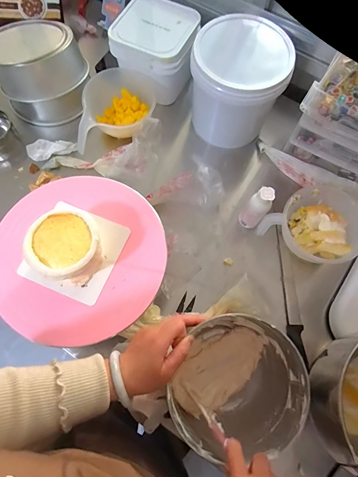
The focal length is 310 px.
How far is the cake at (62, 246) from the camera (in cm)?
47.9
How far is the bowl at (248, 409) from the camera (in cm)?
50.9
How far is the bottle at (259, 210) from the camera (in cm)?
61.9
